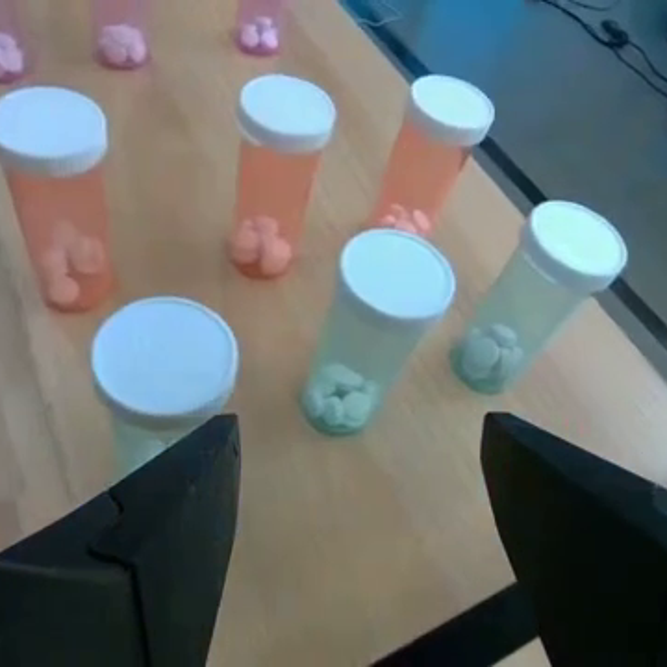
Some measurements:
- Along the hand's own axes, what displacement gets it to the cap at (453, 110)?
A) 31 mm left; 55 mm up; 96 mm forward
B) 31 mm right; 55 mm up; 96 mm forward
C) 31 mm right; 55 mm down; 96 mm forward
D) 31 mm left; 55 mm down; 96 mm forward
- B
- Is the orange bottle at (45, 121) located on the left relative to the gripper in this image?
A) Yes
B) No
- A
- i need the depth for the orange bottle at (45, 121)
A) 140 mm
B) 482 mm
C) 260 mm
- A
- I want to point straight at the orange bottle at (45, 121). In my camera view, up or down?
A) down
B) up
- B
